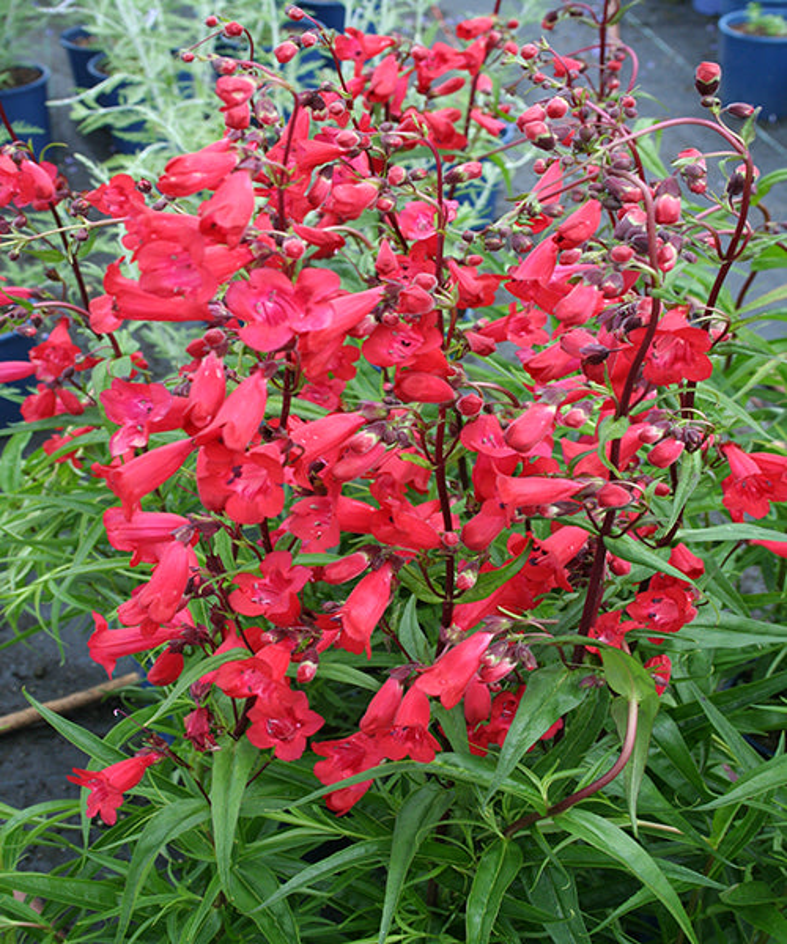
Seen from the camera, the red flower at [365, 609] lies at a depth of 68 centimeters.
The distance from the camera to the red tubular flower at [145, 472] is 69 centimeters.
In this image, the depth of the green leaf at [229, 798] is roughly 73 centimeters.
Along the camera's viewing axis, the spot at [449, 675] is 67 centimeters out.
